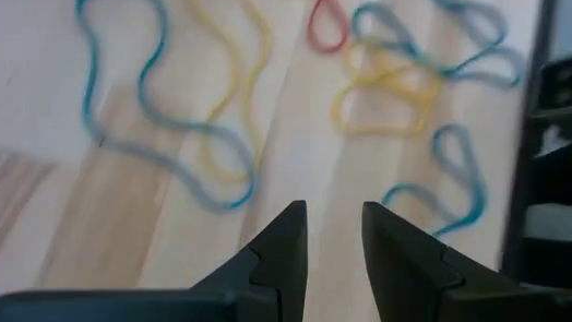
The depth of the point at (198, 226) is 0.194 m.
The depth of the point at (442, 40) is 0.247 m.
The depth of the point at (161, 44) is 0.196 m.
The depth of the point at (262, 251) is 0.072 m.
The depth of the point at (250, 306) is 0.040 m.
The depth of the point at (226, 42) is 0.205 m.
